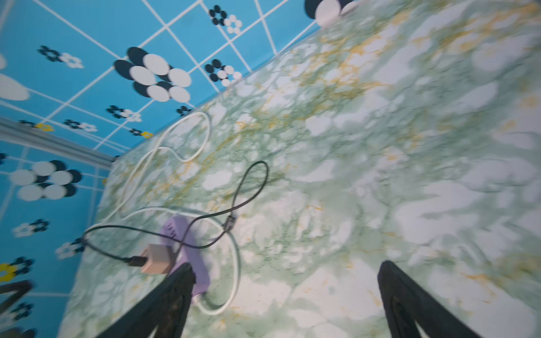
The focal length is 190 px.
Measured sideways from the fingers, the position of the lilac power strip at x=175, y=227 is 22 cm left.
Along the gripper's pointing direction, the lilac power strip at x=175, y=227 lies ahead of the fingertips by 22 cm.
